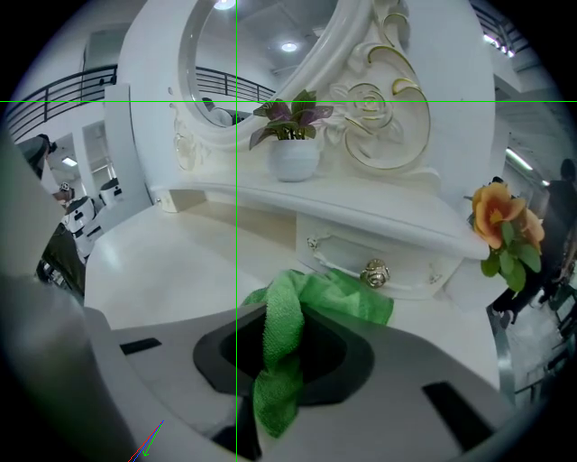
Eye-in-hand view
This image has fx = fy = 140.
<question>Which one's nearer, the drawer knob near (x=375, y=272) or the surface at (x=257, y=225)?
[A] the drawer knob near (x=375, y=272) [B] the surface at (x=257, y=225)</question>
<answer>A</answer>
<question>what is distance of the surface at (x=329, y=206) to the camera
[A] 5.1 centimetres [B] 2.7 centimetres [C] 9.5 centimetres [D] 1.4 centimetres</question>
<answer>C</answer>
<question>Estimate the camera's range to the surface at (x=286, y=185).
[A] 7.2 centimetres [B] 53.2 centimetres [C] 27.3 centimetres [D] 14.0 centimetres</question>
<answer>D</answer>
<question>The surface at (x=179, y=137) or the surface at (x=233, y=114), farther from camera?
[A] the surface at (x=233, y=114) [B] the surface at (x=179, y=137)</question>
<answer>B</answer>
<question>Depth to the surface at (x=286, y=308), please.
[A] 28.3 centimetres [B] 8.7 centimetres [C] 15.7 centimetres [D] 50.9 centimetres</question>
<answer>B</answer>
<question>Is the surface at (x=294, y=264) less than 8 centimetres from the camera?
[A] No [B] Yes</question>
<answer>A</answer>
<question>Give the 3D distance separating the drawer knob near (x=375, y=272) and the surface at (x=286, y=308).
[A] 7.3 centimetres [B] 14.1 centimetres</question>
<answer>A</answer>
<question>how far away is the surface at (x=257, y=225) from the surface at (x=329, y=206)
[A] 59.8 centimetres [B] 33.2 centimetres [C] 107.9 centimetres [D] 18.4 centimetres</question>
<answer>D</answer>
